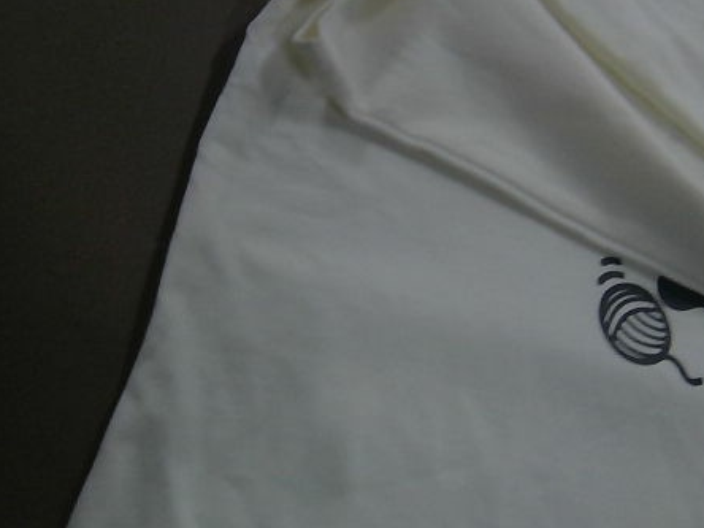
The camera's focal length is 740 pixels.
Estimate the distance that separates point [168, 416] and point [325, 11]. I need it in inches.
~5.4 in

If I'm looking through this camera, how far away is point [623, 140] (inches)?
~10.8 in

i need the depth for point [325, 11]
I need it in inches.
~9.7 in

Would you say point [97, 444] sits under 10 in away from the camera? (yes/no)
yes

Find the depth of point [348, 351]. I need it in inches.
~8.9 in

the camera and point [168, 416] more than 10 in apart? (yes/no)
no

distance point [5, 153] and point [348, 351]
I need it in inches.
~4.4 in

